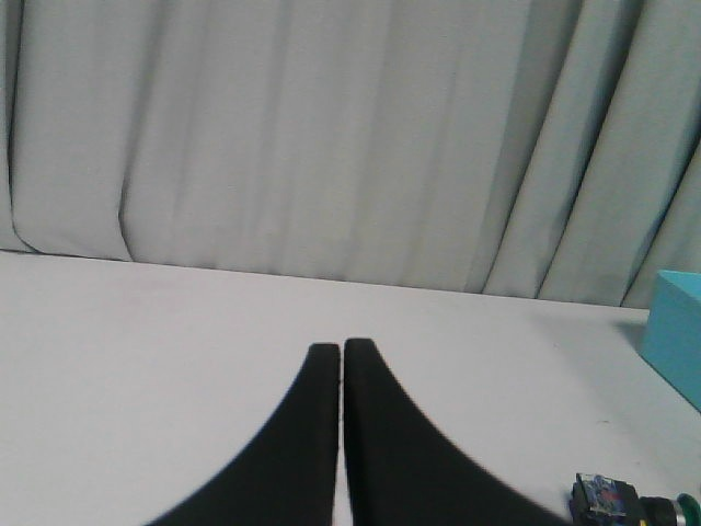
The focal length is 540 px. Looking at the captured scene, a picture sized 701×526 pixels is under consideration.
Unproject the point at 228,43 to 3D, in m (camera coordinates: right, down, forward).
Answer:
(-0.128, -0.204, 0.565)

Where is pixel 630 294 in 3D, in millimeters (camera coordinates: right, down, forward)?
(389, 77, 754)

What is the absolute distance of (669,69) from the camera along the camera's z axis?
60.3cm

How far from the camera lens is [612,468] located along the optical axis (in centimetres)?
44.0

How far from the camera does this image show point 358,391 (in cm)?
9.2

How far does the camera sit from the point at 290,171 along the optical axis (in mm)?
630

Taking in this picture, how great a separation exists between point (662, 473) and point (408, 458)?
47.0 centimetres

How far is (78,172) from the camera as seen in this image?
0.598 m

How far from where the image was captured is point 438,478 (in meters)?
0.068

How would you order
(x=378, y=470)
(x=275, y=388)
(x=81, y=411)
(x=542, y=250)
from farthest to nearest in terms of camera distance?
(x=542, y=250) > (x=275, y=388) > (x=81, y=411) > (x=378, y=470)

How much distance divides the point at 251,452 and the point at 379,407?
2.2cm

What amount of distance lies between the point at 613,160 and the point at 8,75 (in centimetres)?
67.5

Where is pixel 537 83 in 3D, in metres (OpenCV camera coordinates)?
(0.214, -0.179, 0.623)

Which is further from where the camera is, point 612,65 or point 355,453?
point 612,65

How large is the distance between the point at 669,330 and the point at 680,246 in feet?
0.512

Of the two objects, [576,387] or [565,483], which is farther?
[576,387]

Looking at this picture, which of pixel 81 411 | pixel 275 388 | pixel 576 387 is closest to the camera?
pixel 81 411

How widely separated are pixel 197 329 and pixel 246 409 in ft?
0.431

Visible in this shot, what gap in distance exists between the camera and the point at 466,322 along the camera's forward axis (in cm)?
64.5

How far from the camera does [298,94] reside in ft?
1.950

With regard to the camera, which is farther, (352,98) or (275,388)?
(352,98)

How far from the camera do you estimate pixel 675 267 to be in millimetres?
711

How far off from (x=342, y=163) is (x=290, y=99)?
9.5 centimetres
